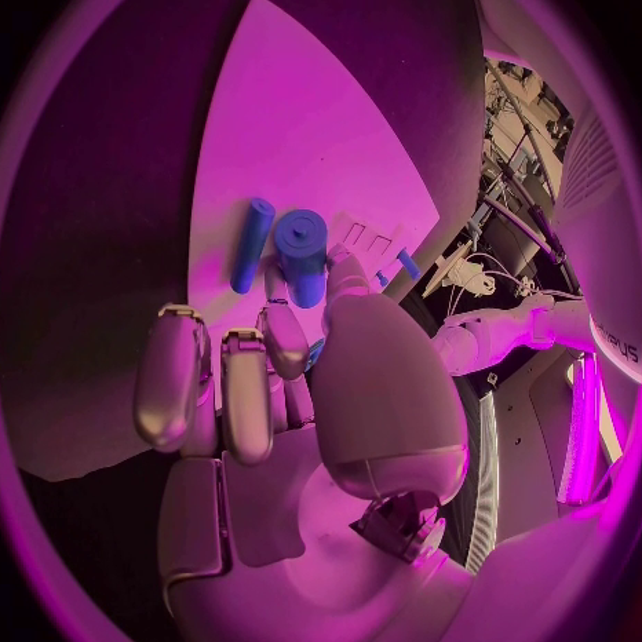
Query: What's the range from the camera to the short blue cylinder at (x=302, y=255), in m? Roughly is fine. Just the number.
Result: 0.11
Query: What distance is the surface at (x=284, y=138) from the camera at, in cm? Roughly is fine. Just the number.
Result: 7
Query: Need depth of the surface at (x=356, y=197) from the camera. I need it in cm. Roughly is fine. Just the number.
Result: 14
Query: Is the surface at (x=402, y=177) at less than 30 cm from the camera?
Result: Yep
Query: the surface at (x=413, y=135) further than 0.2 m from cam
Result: Nope
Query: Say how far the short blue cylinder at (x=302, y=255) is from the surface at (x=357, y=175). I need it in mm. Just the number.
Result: 68
